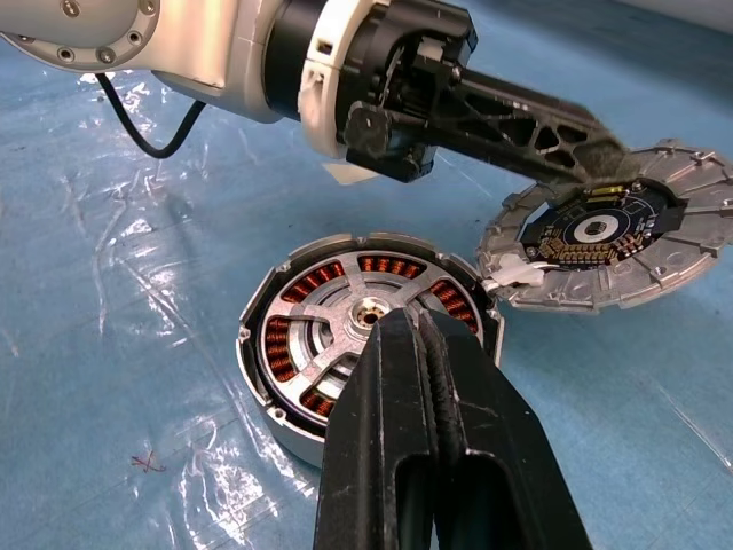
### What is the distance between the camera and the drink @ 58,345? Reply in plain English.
The camera can't see the drink from here.

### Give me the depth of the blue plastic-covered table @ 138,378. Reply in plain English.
The z-distance from the camera to the blue plastic-covered table @ 138,378 is 0.180 m.

